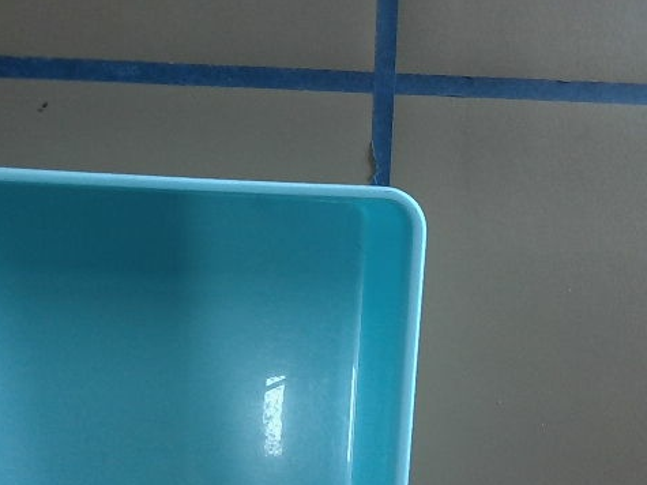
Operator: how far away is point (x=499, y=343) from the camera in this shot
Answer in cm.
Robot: Roughly 33 cm
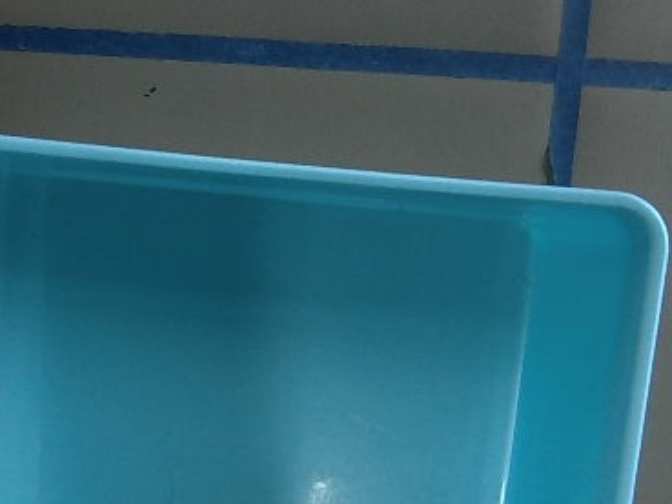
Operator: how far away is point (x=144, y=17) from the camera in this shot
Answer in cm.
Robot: Roughly 33 cm
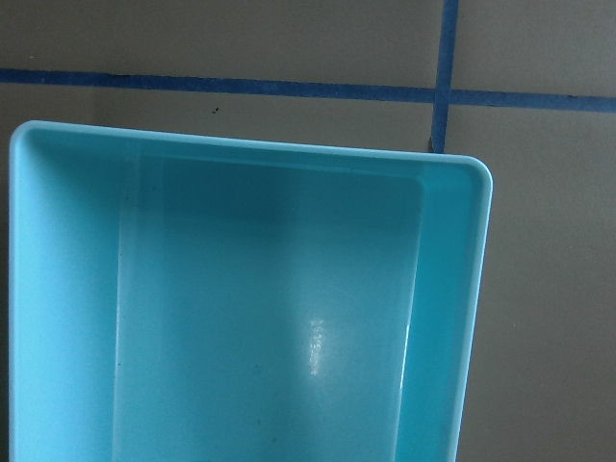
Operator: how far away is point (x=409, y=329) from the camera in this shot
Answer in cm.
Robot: Roughly 33 cm
